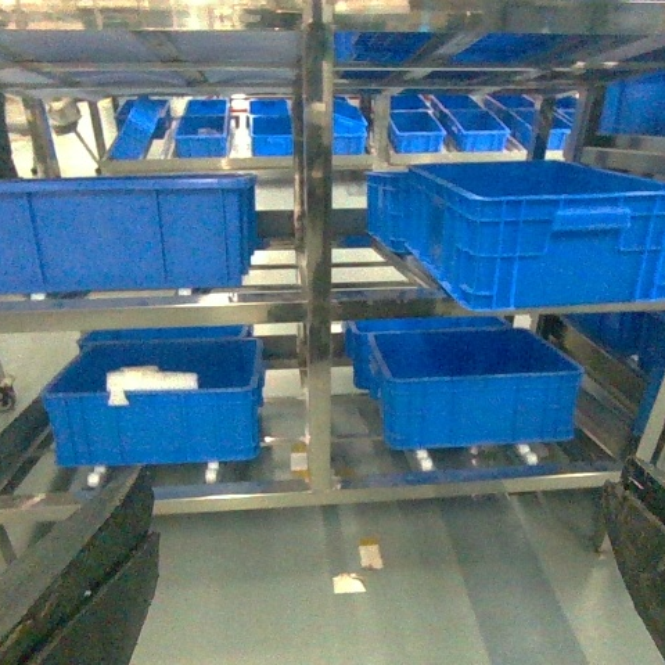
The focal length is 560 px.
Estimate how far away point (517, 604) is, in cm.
119.4
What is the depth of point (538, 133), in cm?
149.9
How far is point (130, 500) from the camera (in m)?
0.090
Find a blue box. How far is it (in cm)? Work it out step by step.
Pixel: (457, 388)
Edges: (381, 392), (581, 382)
Span in pixels = sqrt((581 - 381)**2 + (392 - 382)**2) = 200 px
Physical span ~ 42.6 cm
Depth = focal length * physical span / span in pixels = 560 * 42.6 / 200 = 119.3 cm
